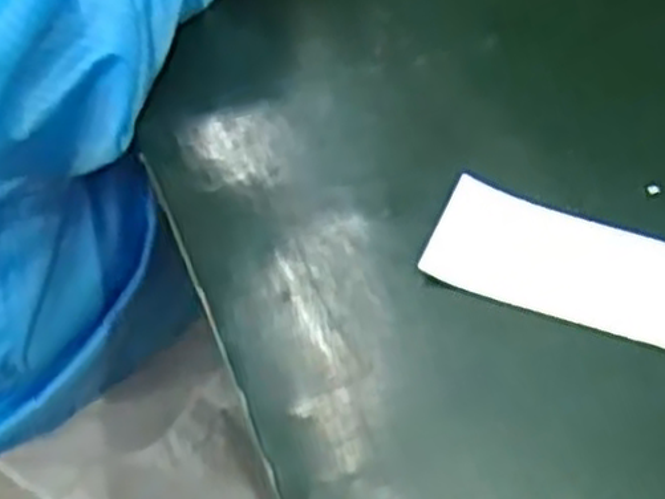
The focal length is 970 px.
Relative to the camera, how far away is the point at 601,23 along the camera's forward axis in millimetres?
527

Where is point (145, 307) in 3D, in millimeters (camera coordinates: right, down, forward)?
(-141, 45, 769)

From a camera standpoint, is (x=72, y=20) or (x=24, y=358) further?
(x=24, y=358)

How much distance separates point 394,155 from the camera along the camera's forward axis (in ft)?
1.57

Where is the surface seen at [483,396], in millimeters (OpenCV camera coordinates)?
(60, 58, 379)

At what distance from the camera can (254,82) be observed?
0.54 metres

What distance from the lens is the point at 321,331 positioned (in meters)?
0.41

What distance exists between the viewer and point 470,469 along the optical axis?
14.05 inches

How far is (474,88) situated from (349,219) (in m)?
0.11

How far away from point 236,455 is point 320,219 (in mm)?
564

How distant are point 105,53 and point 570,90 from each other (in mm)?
229

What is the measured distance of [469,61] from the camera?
517 millimetres

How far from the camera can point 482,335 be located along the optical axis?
1.313ft

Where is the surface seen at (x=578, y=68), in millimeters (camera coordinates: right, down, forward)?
(131, -97, 511)

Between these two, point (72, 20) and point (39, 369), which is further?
point (39, 369)

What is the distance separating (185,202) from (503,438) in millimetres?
197

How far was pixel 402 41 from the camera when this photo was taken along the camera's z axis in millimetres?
542

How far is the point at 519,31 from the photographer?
1.732 feet

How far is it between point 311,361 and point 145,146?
174mm

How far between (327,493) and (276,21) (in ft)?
1.02
